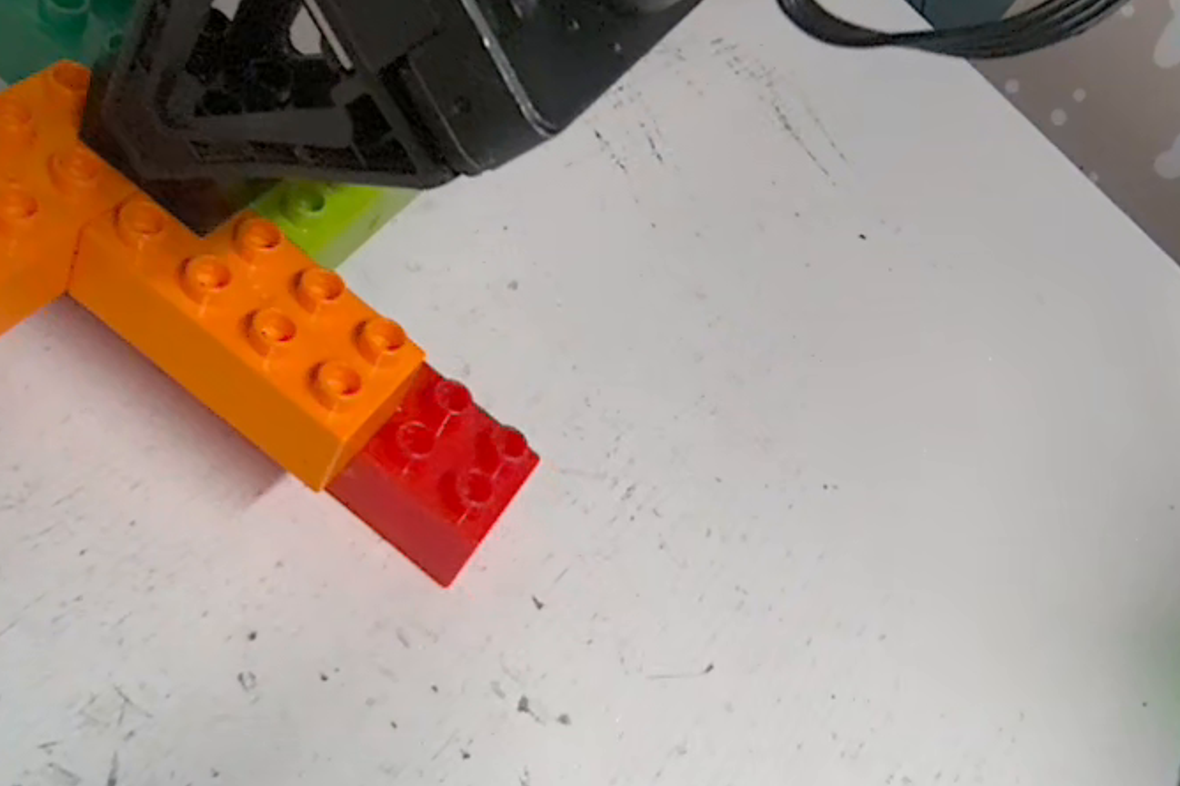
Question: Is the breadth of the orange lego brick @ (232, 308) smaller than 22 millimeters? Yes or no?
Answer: no

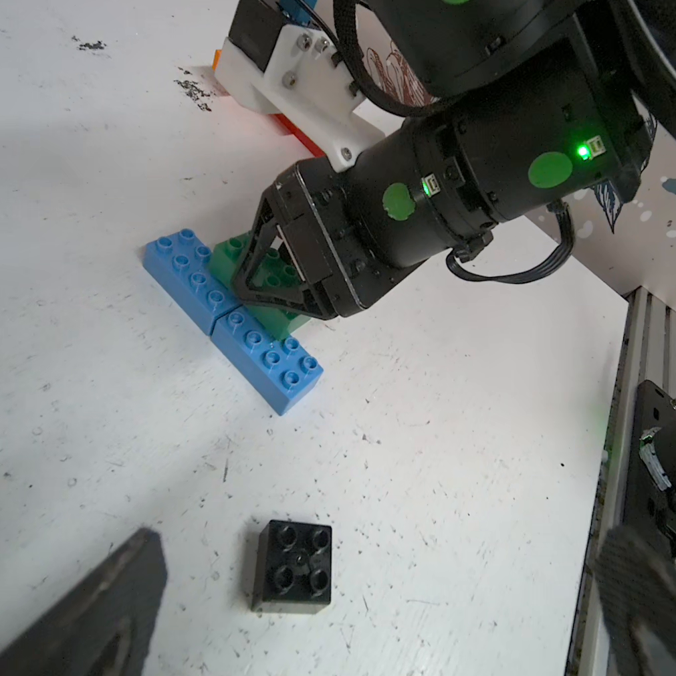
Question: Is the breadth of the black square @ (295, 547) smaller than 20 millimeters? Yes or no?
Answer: no

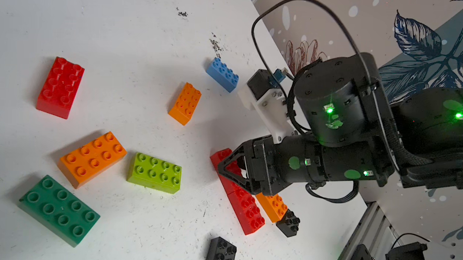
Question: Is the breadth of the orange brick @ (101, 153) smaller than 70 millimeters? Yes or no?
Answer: yes

